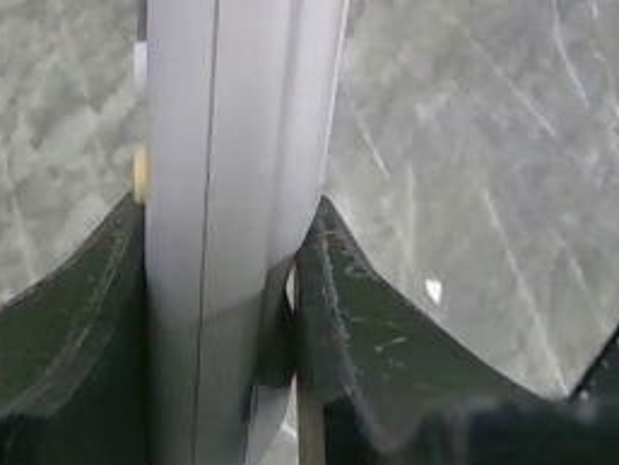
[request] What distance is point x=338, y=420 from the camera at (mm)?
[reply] About 71 millimeters.
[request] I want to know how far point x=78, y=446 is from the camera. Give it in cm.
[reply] About 8.3 centimeters.
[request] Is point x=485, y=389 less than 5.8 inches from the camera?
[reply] Yes.
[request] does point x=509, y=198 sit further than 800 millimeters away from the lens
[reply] No.
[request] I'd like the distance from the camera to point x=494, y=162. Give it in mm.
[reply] About 434 millimeters.
